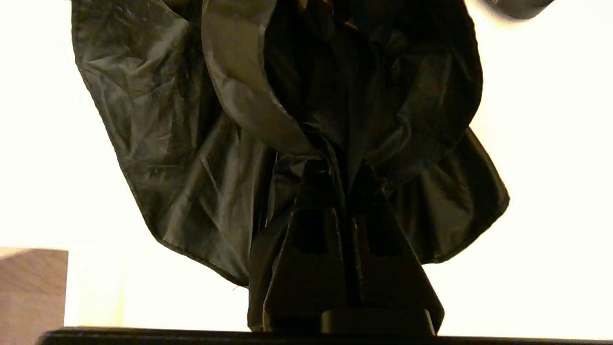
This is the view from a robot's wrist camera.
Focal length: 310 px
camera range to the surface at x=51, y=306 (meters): 0.639
